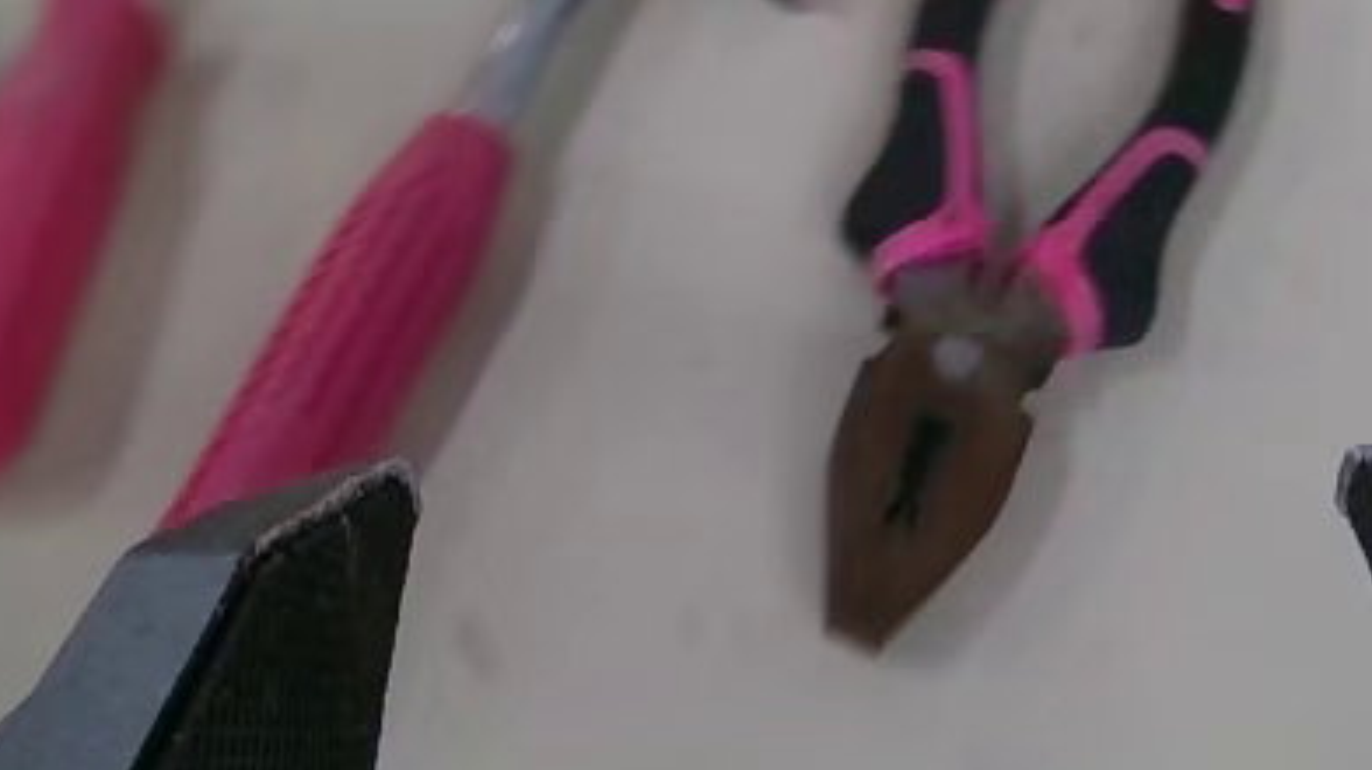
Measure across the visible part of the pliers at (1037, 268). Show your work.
Actual span ≈ 4.7 cm
Opposite edges: (852, 201), (1152, 310)
Span in pixels = √((1152 − 852)² + (310 − 201)²) = 319 px
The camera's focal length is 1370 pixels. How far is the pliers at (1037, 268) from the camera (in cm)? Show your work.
Depth = focal length × actual span ÷ span in pixels = 1370 × 4.7 ÷ 319 = 20.2 cm
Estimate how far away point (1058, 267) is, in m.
0.200
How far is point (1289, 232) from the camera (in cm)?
21.9
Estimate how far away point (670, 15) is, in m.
0.234
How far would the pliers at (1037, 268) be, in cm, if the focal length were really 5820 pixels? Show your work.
Depth = focal length × actual span ÷ span in pixels = 5820 × 4.7 ÷ 319 = 85.7 cm
